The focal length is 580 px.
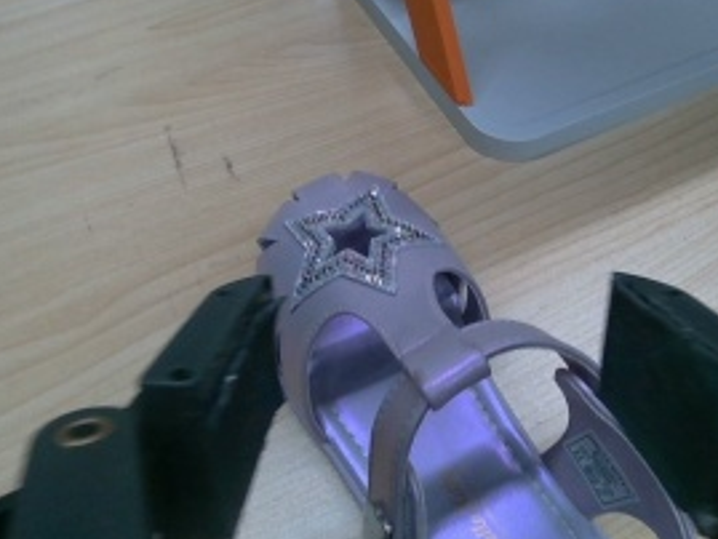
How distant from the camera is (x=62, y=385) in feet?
0.677

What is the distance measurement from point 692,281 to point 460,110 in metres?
0.116

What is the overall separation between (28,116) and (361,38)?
16.8 cm

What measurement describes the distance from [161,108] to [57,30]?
96 mm

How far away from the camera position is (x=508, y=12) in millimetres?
288

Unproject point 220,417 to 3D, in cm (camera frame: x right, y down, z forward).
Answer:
(-1.7, 1.8, 7.2)

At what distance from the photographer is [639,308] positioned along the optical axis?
0.084 metres

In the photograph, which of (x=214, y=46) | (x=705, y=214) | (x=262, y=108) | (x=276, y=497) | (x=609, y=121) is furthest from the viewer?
(x=214, y=46)

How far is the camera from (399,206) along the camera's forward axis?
0.527 ft

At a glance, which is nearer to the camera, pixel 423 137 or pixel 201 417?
pixel 201 417

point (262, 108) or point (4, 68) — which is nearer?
point (262, 108)

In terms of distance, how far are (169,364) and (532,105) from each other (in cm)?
21.9

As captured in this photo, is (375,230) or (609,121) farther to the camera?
(609,121)

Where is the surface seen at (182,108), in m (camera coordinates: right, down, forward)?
(-0.084, -0.077, 0.280)

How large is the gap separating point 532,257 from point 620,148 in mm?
72

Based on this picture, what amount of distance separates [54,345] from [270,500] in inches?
4.01

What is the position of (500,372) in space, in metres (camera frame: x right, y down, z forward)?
(0.049, 0.035, 0.197)

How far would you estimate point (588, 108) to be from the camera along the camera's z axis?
247 mm

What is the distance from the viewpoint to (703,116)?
0.254m

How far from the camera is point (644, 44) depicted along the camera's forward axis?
0.268 meters

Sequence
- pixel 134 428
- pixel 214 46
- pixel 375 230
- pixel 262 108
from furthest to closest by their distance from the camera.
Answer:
pixel 214 46 → pixel 262 108 → pixel 375 230 → pixel 134 428

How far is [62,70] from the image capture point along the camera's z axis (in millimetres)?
301

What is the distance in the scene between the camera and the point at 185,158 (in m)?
0.262
